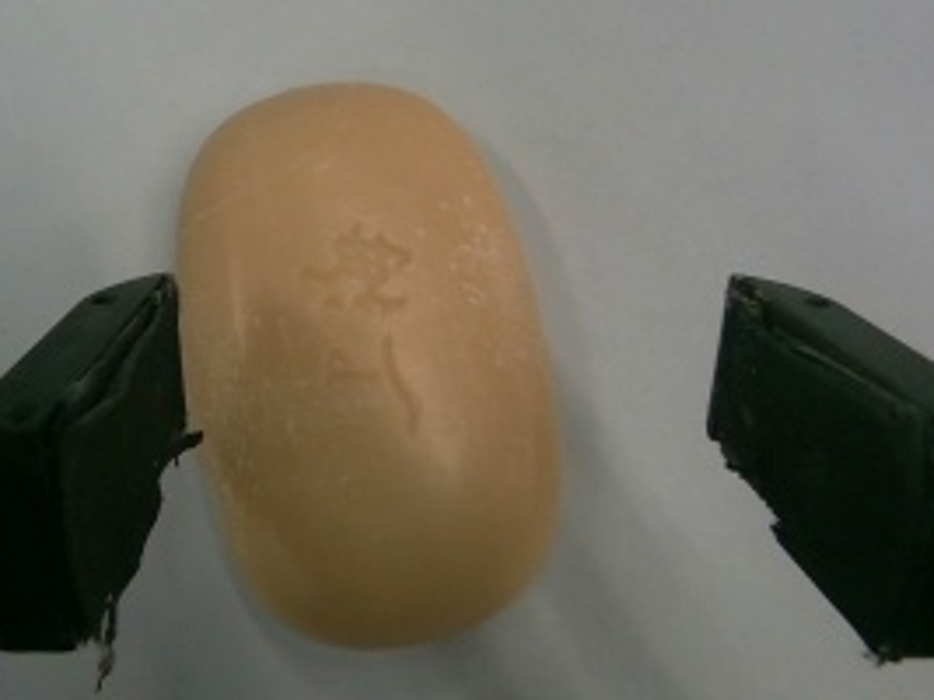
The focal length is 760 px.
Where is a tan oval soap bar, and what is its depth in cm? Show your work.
Pixel: (372, 393)
Edges: (305, 87), (423, 638)
Apparent size = √((423 − 305)² + (638 − 87)²) = 563 px
Actual size ≈ 9.1 cm
Depth = focal length × actual size / apparent size = 760 × 9.1 / 563 = 12.3 cm
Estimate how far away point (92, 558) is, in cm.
6.9
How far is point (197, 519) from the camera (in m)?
0.134
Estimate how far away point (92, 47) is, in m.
0.152
